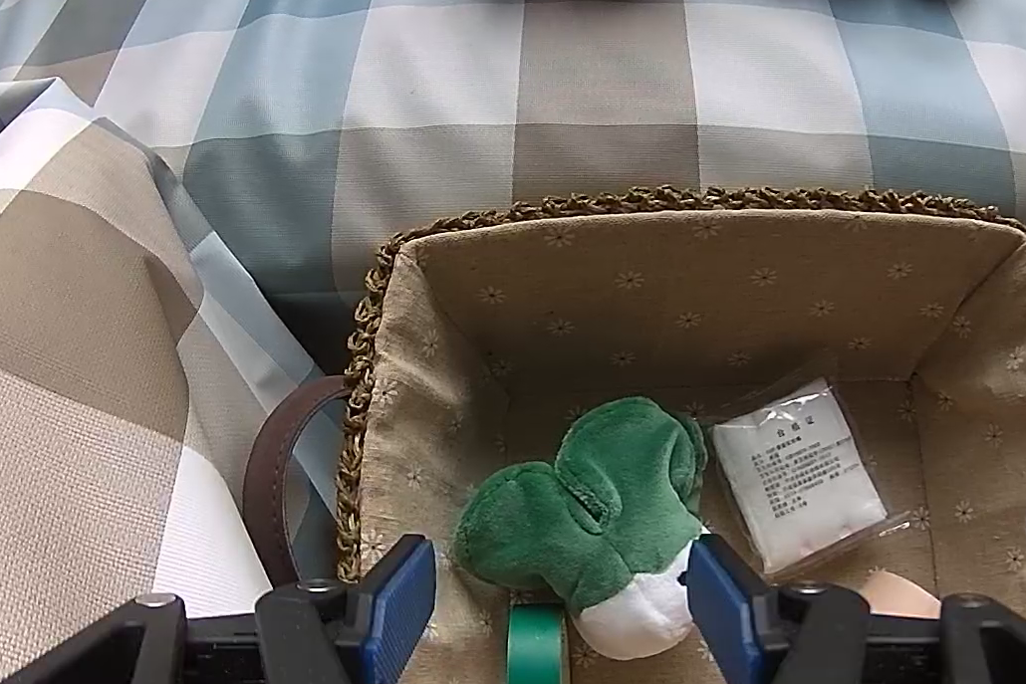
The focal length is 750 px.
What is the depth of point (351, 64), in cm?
25.7
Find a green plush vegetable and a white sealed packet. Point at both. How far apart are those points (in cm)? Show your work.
Green plush vegetable: at (595, 525), depth ≈ 22.7 cm
White sealed packet: at (802, 475), depth ≈ 25.5 cm
Offset across the image ≈ 7.6 cm
Depth offset = 25.5 − 22.7 = 2.8 cm
Straight-line distance = √(offset across the image² + depth offset²) = √(7.6² + 2.8²) = 8.1 cm
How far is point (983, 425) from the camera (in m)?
0.246
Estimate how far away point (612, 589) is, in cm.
22.0
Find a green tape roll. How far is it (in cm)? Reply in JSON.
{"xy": [539, 671], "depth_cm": 21.8}
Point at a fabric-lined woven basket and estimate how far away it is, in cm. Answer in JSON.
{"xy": [696, 201], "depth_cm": 22.8}
